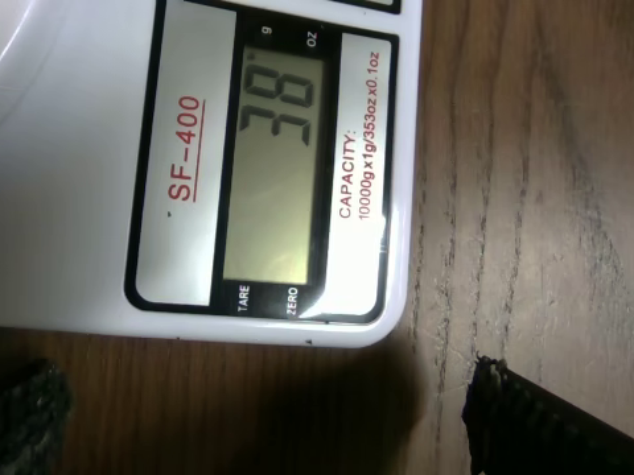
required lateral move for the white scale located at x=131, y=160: left
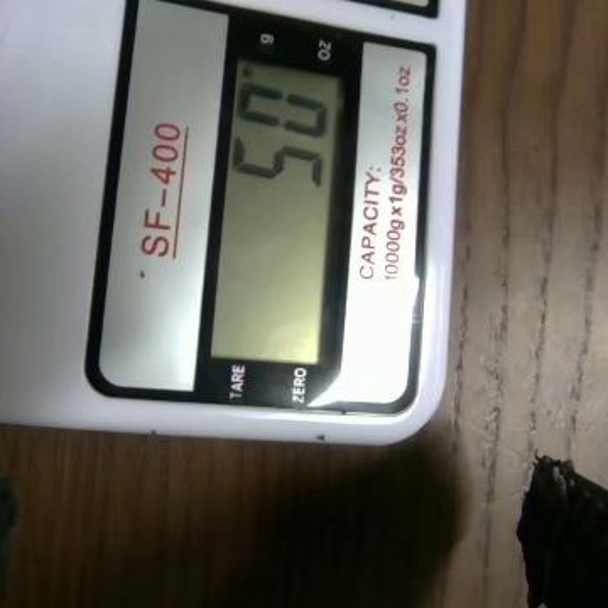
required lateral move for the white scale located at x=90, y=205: left
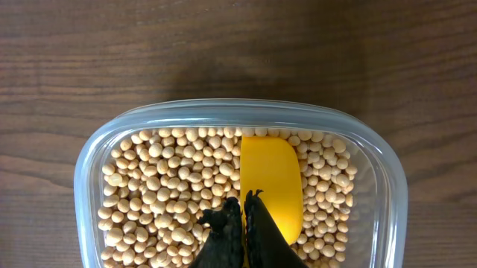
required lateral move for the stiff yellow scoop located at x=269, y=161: right
